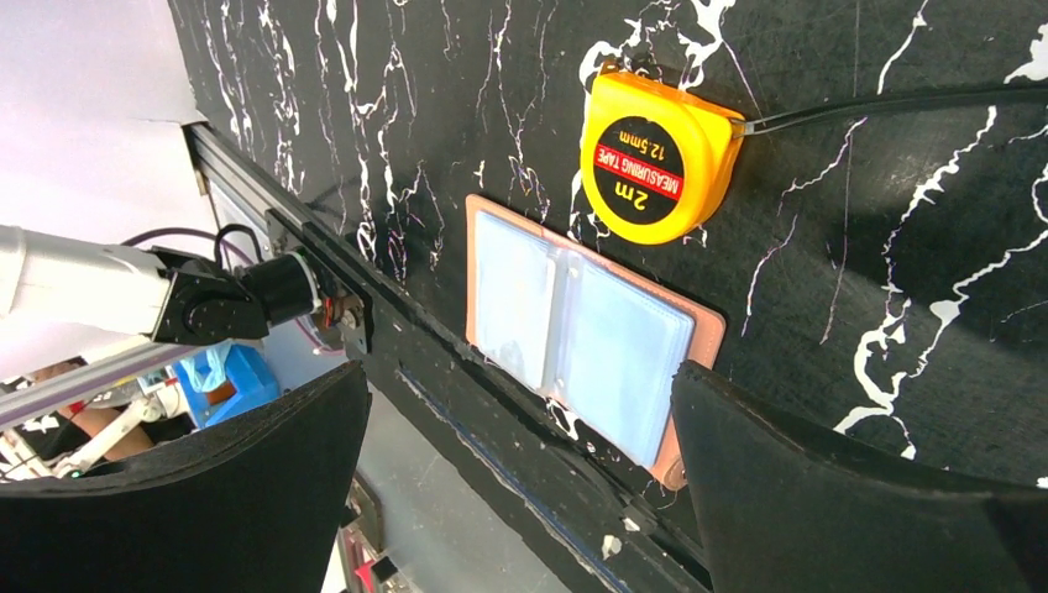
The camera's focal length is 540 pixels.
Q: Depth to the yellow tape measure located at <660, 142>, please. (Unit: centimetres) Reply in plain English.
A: 18.5 cm from the camera.
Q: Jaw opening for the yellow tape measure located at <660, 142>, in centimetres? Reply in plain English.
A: It's about 5.6 cm across.
